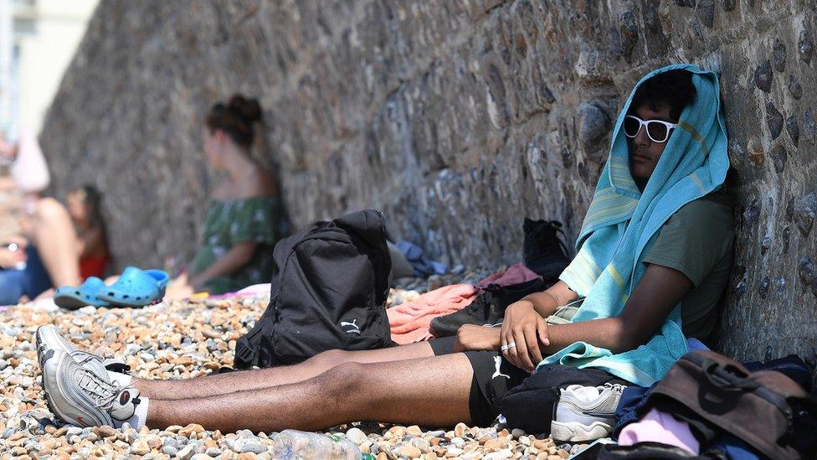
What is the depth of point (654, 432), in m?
4.957
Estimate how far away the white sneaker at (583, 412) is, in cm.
564.1
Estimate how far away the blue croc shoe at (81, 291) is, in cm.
949.2
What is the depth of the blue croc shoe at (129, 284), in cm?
978.9
